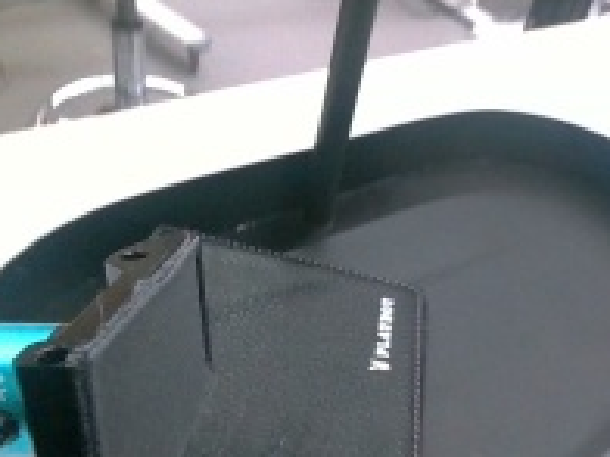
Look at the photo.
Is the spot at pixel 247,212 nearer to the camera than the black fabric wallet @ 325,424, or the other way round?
the black fabric wallet @ 325,424
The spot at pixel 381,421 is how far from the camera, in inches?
~7.7 in
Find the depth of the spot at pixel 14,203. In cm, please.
~27.4 cm
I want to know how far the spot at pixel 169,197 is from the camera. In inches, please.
~9.3 in
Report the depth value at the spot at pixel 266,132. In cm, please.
~35.4 cm
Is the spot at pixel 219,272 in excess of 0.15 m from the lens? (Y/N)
Y
